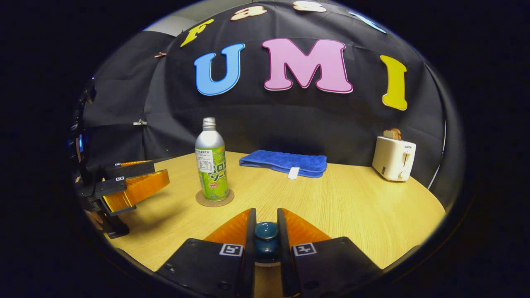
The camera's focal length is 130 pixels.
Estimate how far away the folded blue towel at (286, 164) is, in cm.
57.2
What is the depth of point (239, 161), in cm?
61.0
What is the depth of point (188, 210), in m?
0.228
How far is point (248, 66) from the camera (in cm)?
52.3
